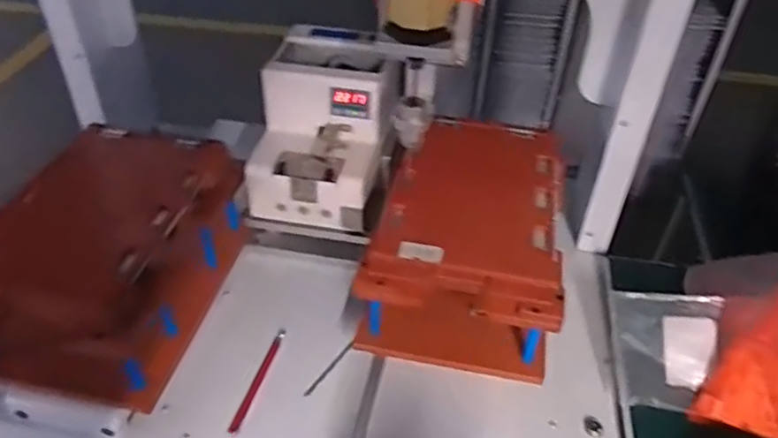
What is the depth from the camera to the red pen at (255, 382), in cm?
66.3
